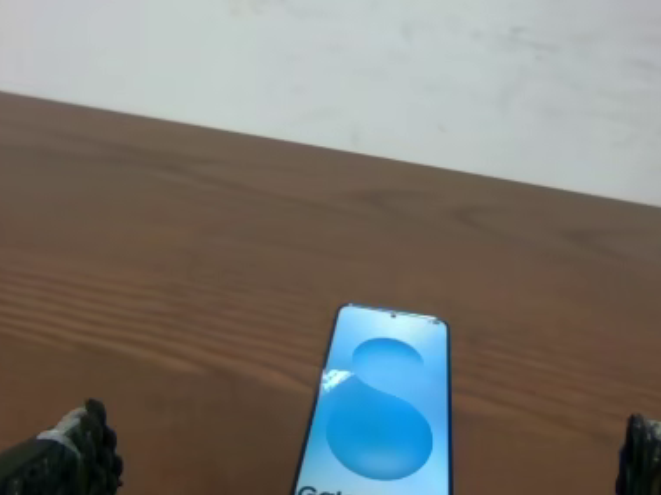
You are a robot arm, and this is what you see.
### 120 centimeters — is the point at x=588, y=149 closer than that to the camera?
yes

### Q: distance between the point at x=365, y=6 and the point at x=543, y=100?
~19.7 centimeters

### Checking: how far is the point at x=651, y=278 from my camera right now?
~46.4 centimeters

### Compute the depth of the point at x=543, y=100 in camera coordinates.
~55.2 centimeters

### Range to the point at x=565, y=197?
~57.9 centimeters

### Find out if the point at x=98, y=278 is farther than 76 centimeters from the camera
no

